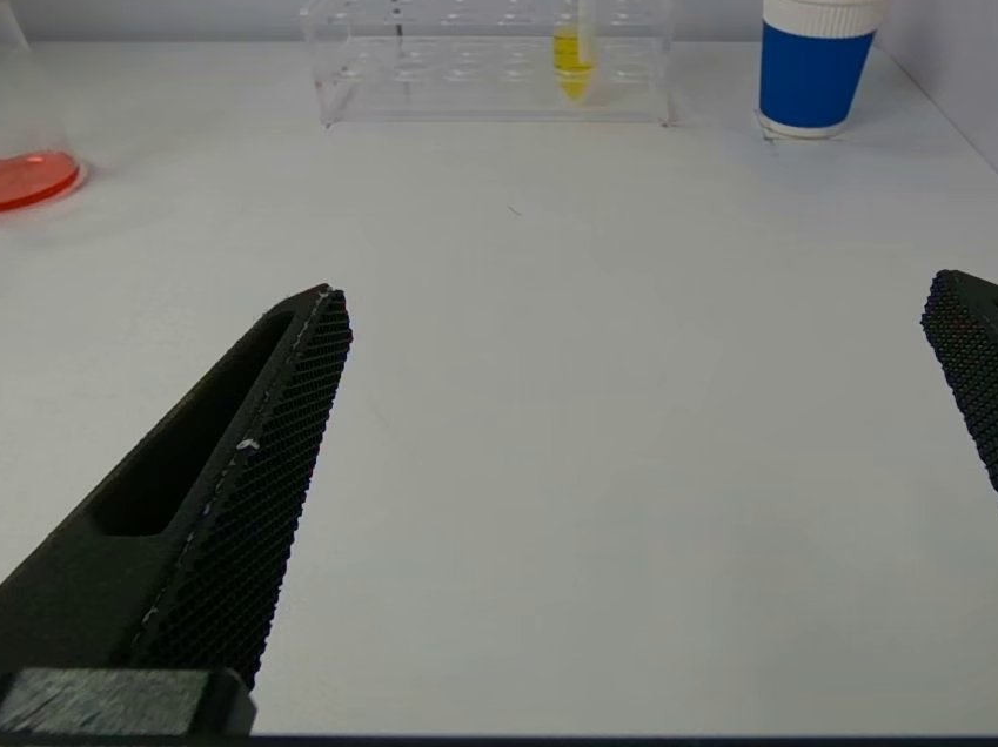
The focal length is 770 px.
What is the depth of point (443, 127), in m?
0.518
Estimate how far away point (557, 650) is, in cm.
22.7
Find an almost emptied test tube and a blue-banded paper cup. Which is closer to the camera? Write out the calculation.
Almost emptied test tube: at (569, 49), depth ≈ 49.9 cm
Blue-banded paper cup: at (821, 28), depth ≈ 45.0 cm
Compare the depths: 45.0 < 49.9
Closer to the camera: blue-banded paper cup
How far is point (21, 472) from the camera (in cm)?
28.0
